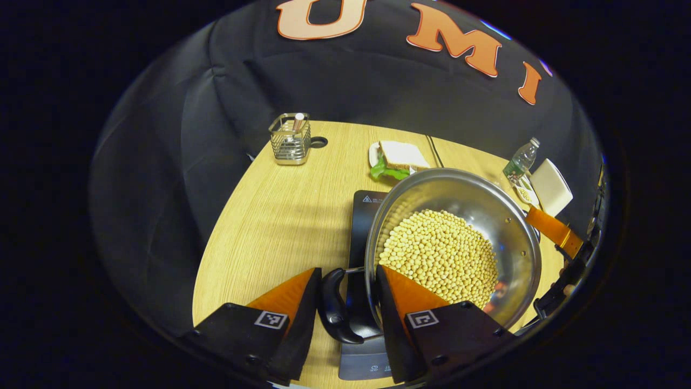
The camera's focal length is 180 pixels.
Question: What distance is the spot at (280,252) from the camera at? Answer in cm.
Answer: 24.3 cm

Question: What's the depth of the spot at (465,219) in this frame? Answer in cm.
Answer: 22.8 cm

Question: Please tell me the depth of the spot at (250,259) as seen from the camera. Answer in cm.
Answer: 22.6 cm

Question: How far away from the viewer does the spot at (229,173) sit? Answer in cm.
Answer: 59.1 cm

